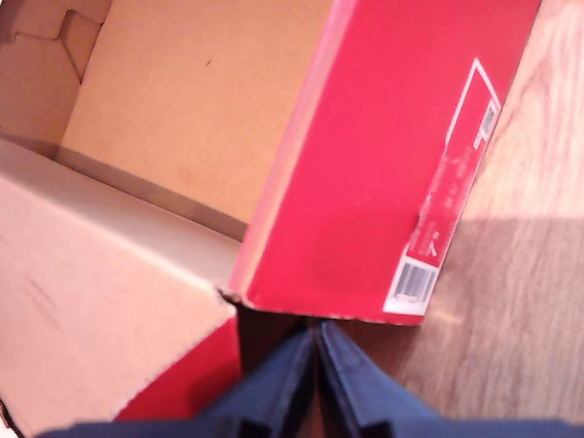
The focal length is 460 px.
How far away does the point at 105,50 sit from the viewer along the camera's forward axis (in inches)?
14.95

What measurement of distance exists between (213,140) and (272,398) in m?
0.218

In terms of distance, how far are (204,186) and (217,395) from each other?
7.55 inches

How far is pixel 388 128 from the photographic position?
0.384ft

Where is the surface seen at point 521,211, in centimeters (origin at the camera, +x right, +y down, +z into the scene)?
(8.7, -0.3, 17.6)

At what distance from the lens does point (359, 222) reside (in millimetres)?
119

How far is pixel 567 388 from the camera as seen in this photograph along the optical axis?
154mm

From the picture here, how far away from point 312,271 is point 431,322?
0.097 metres

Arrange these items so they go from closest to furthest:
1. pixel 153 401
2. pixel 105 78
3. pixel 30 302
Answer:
pixel 153 401 → pixel 30 302 → pixel 105 78

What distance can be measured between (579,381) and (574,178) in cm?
7.2

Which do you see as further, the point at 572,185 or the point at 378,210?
the point at 572,185

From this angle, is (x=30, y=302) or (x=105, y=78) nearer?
(x=30, y=302)

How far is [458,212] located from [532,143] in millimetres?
39

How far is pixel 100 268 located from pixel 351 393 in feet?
0.307

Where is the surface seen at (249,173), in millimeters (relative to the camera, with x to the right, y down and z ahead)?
(-24, -26, 261)

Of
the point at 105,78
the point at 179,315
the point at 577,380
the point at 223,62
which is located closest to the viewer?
the point at 179,315

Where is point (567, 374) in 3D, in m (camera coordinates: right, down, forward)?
(0.093, 0.053, 0.155)

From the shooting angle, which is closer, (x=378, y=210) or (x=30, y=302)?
(x=378, y=210)

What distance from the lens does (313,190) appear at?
3.94 inches

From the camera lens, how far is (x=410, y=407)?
0.081m

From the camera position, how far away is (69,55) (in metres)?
0.381

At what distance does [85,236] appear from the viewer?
0.148m

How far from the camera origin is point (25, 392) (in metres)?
0.249
